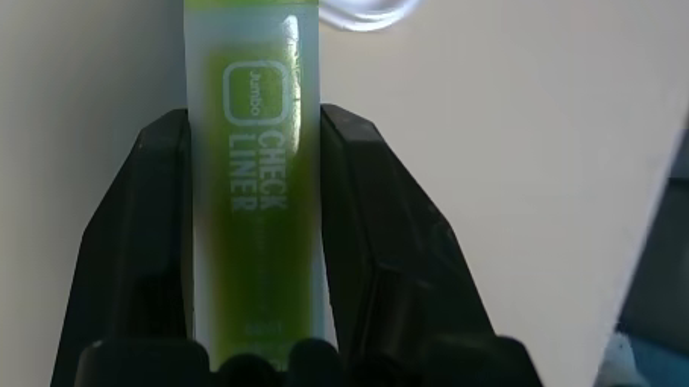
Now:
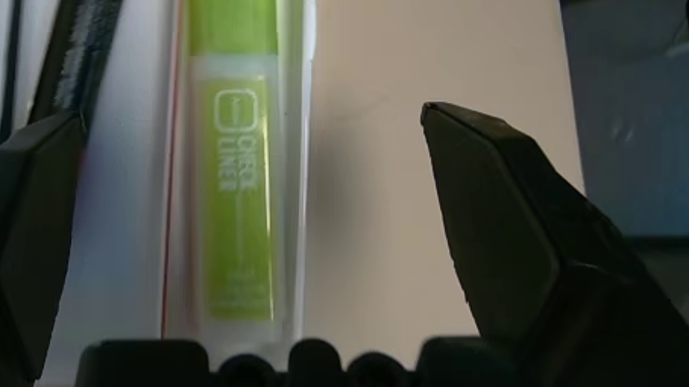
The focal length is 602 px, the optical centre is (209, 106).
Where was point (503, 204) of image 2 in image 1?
on the gripper
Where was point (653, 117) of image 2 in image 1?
out of view
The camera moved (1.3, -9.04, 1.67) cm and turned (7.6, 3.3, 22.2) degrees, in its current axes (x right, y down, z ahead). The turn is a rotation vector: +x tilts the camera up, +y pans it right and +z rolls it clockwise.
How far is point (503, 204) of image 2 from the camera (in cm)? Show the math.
Match in image 1: it moves with the camera, so can't triangulate
Depth by eye ≈ 9.1 cm
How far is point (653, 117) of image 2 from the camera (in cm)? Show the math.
Match in image 1: out of view, so can't triangulate
Depth by eye ≈ 88.1 cm
